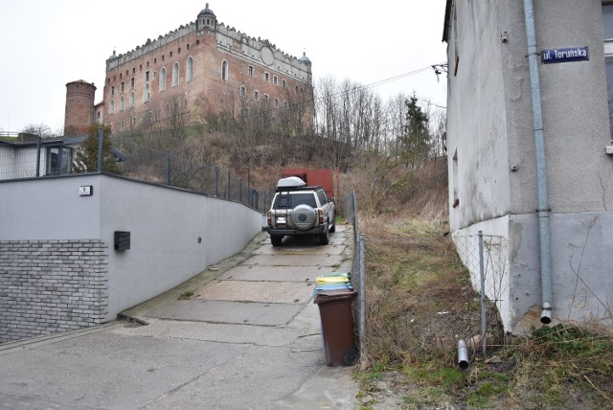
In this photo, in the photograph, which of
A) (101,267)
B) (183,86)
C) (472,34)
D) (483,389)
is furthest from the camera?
(183,86)

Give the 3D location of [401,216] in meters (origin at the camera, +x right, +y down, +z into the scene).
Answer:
(4.13, 0.48, 19.55)

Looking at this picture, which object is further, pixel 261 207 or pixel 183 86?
pixel 183 86

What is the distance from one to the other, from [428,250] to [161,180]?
704cm

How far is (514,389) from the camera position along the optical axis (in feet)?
13.4

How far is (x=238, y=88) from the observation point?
62094mm

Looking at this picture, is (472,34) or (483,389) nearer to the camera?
(483,389)

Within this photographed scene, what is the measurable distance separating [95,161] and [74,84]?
69.2 metres

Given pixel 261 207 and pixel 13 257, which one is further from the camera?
pixel 261 207

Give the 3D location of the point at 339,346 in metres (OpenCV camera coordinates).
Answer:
(0.40, 1.70, 5.42)

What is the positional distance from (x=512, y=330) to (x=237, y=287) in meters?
7.30

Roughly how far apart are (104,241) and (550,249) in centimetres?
780

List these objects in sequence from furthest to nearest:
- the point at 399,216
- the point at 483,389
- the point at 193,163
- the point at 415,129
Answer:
1. the point at 415,129
2. the point at 399,216
3. the point at 193,163
4. the point at 483,389

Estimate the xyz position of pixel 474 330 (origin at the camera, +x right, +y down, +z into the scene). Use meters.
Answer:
(2.01, 1.51, 5.39)

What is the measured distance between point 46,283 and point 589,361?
9.44 metres

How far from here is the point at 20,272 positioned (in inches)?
375

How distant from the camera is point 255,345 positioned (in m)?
6.78

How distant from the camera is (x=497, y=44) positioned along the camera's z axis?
5.34m

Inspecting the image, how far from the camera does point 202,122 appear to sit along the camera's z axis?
54.4m

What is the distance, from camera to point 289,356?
6094 millimetres

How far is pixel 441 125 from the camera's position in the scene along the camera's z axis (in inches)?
1382

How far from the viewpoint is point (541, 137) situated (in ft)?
16.0

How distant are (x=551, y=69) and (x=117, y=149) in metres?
10.5
